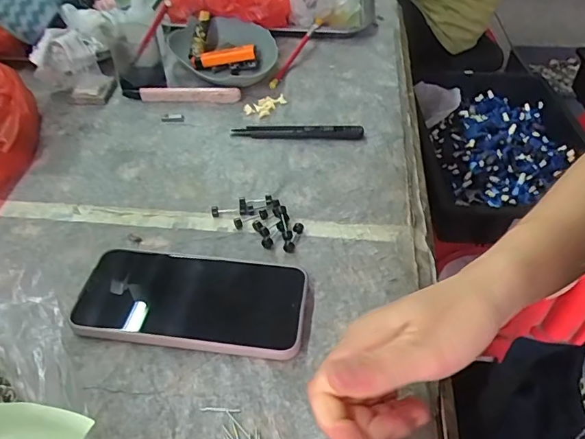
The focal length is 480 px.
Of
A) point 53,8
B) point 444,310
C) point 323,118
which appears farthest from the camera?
point 53,8

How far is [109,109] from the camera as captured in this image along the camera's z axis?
0.558 meters

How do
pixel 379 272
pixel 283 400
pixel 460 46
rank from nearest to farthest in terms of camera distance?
pixel 283 400
pixel 379 272
pixel 460 46

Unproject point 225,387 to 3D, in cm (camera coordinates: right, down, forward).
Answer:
(-4.4, 10.9, 31.5)

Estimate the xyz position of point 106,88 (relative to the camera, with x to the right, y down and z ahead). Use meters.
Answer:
(-0.224, -0.158, 0.584)

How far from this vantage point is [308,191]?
17.73 inches

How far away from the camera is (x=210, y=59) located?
605 millimetres

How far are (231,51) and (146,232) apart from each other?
0.959 feet

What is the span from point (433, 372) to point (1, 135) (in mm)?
446

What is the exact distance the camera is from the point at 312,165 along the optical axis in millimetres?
479

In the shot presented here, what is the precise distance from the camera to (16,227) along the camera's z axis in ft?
1.385

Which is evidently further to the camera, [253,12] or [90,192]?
[253,12]

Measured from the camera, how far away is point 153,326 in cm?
33.4

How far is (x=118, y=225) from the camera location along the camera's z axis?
422 mm

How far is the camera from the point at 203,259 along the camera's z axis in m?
0.383

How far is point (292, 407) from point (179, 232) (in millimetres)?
182

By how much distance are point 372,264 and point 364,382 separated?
180 mm

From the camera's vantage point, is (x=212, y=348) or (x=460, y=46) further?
(x=460, y=46)

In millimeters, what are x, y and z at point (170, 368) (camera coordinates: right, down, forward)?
(-82, 99, 325)

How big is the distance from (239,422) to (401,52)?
0.537 m

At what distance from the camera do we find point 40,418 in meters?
0.232

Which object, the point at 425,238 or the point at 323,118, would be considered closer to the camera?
the point at 425,238

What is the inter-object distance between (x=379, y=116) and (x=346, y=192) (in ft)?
0.425
